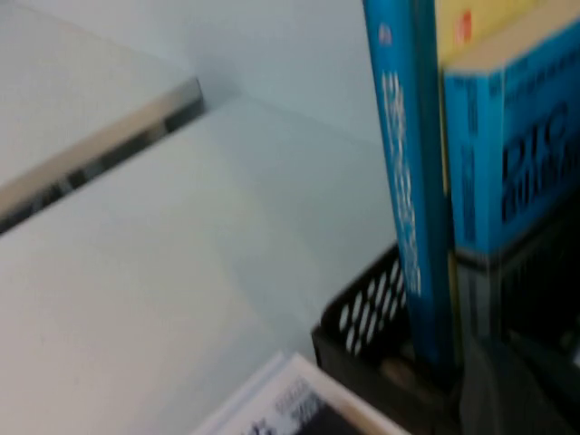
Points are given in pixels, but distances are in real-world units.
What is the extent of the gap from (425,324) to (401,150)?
12.9cm

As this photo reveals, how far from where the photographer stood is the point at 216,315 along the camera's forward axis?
17.65 inches

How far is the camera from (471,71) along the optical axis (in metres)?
0.226

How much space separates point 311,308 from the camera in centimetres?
44.3

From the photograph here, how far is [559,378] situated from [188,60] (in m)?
0.732

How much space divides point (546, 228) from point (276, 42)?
1.233ft

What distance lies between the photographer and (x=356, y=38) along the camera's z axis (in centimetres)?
50.3

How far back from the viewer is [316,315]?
1.435 feet

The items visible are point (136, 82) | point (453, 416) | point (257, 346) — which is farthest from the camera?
point (136, 82)

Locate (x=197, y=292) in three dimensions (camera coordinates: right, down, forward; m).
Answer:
(-0.078, 0.053, 0.469)

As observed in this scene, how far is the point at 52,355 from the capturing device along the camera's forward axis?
1.428ft

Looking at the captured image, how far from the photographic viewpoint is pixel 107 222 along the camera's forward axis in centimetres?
54.8

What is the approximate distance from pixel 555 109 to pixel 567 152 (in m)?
0.038

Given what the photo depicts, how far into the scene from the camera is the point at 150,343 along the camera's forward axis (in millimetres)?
434

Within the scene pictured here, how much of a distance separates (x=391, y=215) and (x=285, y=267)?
4.50 inches

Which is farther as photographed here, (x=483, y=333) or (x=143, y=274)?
(x=143, y=274)

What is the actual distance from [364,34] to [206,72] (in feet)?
1.019

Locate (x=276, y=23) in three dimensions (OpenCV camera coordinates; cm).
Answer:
(-1.2, -21.4, 57.3)

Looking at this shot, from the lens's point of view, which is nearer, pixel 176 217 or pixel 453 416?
pixel 453 416

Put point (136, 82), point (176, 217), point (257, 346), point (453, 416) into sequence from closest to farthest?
point (453, 416), point (257, 346), point (176, 217), point (136, 82)

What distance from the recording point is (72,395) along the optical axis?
1.334 ft

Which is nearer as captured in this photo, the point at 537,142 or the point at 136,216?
the point at 537,142

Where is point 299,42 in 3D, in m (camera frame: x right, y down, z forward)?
(0.011, -0.192, 0.565)
